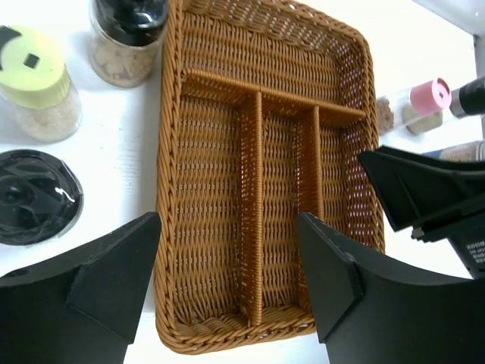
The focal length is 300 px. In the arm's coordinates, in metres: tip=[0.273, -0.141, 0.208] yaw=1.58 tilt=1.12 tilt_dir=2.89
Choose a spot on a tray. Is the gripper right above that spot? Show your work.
Tray: pixel (171, 189)
Where the gripper would land: (163, 228)
Offset right in the picture ≈ 0.005 m
Offset up in the picture ≈ 0.036 m
Picture right, in the arm's axes = (cos(yaw), sin(yaw)) = (cos(1.58), sin(1.58)) = (-0.009, 1.000)
Picture up, in the arm's axes = (-sin(yaw), cos(yaw)) = (-1.000, -0.009)
Move = offset right × picture right + offset up × picture up = 0.005 × (-0.009, 1.000) + 0.036 × (-1.000, -0.009) = (-0.036, 0.005) m
Goal = tip + move = (0.273, -0.141) + (-0.036, 0.005) = (0.237, -0.136) m
Length of the move = √((-0.036)² + 0.005²) = 0.036 m
Lined up (within 0.02 m)? 0.036 ≥ 0.02, so no
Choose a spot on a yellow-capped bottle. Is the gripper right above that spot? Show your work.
Yellow-capped bottle: pixel (35, 87)
Where the gripper would land: (163, 228)
Offset right in the picture ≈ -0.102 m
Offset up in the picture ≈ 0.092 m
Picture right, in the arm's axes = (cos(yaw), sin(yaw)) = (cos(1.58), sin(1.58)) = (-0.009, 1.000)
Picture up, in the arm's axes = (-sin(yaw), cos(yaw)) = (-1.000, -0.009)
Move = offset right × picture right + offset up × picture up = -0.102 × (-0.009, 1.000) + 0.092 × (-1.000, -0.009) = (-0.091, -0.103) m
Goal = tip + move = (0.273, -0.141) + (-0.091, -0.103) = (0.182, -0.244) m
Length of the move = √((-0.091)² + (-0.103)²) = 0.137 m
Lined up (within 0.02 m)? 0.137 ≥ 0.02, so no
